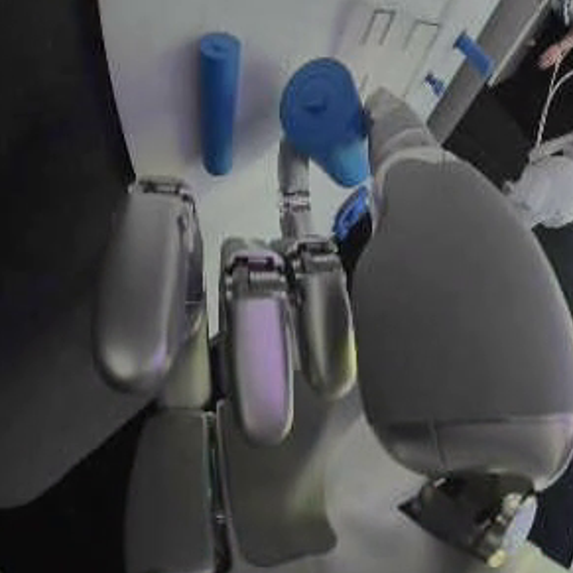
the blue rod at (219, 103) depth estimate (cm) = 8
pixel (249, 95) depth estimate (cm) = 11
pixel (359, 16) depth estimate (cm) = 10
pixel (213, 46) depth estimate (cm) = 7
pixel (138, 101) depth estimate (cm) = 8
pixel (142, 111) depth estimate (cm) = 8
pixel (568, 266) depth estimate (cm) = 123
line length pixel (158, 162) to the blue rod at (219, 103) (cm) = 4
